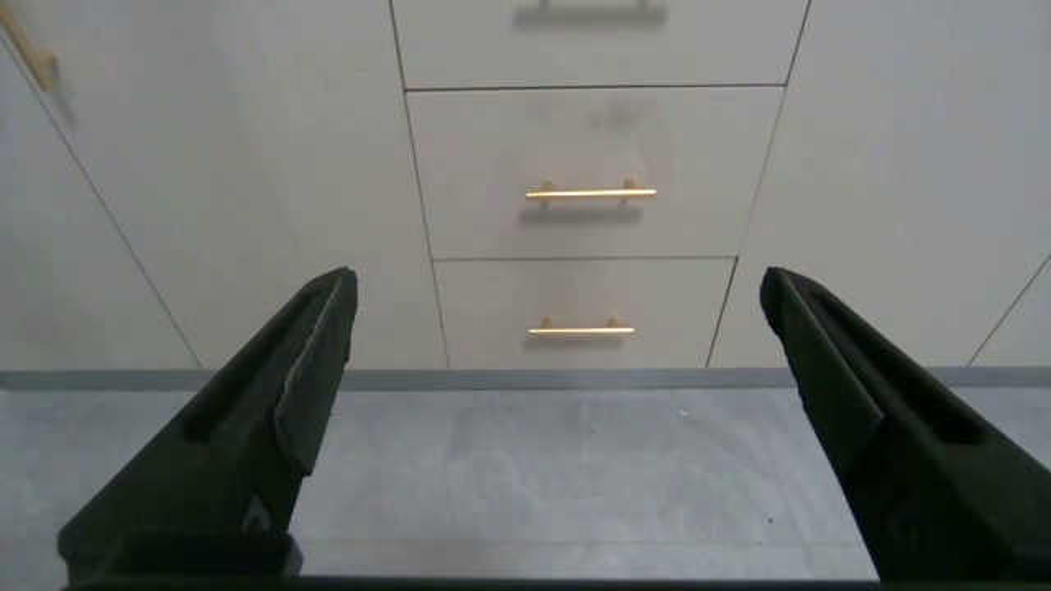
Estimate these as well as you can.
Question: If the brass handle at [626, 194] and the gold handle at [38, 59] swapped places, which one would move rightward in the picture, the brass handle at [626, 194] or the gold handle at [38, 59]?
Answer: the gold handle

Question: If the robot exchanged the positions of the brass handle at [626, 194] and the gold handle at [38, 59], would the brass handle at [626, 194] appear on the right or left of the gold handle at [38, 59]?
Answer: left

